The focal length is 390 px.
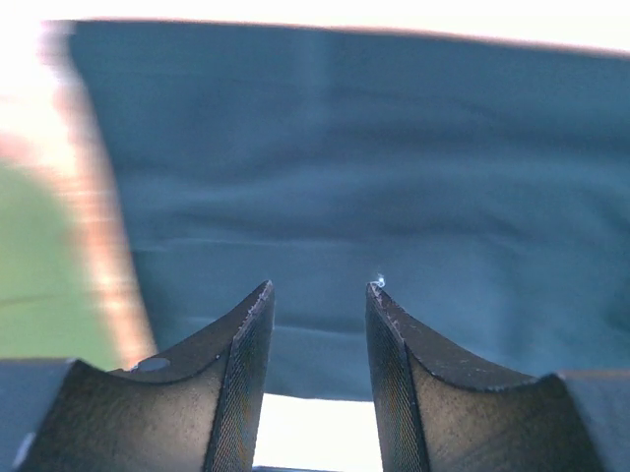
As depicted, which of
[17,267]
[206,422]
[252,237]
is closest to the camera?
[206,422]

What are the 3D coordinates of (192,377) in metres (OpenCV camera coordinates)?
(-0.021, 0.023, 0.063)

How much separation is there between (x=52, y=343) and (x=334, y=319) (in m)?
0.261

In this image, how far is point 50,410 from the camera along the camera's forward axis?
0.103ft

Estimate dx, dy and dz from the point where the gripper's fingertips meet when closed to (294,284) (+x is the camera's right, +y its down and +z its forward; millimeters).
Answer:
(-19, 15, 145)

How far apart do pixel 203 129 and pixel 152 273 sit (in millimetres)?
128

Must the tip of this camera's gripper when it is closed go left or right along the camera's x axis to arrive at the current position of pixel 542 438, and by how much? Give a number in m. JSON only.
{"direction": "right", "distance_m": 0.023}

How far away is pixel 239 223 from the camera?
267 mm

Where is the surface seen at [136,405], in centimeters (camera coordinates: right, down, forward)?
(-2.2, 2.0, 4.5)

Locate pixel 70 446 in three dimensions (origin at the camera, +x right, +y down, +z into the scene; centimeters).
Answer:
(-2.3, 1.9, 3.4)

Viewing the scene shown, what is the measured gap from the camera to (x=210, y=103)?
0.224 m

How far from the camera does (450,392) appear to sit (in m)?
0.053

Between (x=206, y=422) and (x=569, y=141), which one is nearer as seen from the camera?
(x=206, y=422)

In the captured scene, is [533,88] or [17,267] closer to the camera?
[533,88]

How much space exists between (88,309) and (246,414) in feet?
0.951

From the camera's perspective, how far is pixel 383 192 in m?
0.247

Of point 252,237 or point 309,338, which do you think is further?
point 309,338

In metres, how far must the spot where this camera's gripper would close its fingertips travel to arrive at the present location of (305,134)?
0.116

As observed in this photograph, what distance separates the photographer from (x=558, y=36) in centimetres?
19.5

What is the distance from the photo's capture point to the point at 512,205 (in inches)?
9.72

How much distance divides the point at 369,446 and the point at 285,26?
40.2cm

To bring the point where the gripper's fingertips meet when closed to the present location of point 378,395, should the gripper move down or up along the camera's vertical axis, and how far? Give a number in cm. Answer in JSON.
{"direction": "down", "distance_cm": 2.6}

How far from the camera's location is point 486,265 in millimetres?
274

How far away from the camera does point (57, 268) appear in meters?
0.299

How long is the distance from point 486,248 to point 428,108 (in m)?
0.108

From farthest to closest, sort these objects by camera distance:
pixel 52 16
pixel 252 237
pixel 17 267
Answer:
pixel 17 267 > pixel 252 237 > pixel 52 16

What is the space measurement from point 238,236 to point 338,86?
0.123 metres
